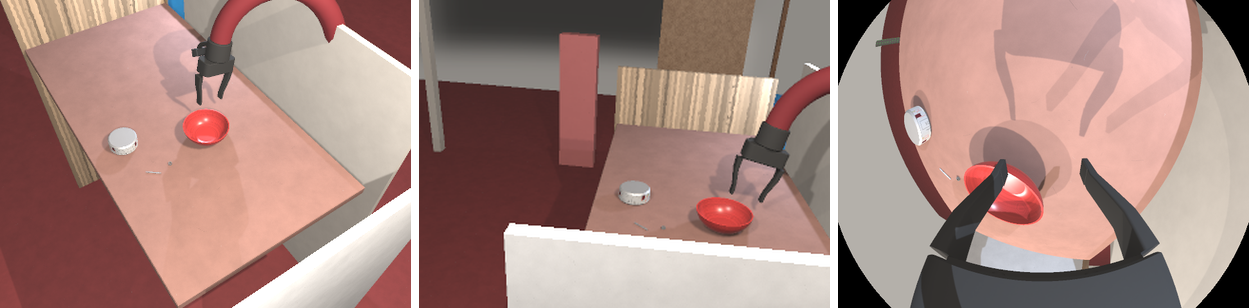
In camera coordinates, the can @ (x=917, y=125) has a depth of 175mm.
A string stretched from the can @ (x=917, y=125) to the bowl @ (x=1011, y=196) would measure 237mm.
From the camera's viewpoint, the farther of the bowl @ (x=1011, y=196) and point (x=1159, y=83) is the bowl @ (x=1011, y=196).
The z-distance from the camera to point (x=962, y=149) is 218mm.
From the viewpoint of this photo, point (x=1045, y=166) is 193mm away.
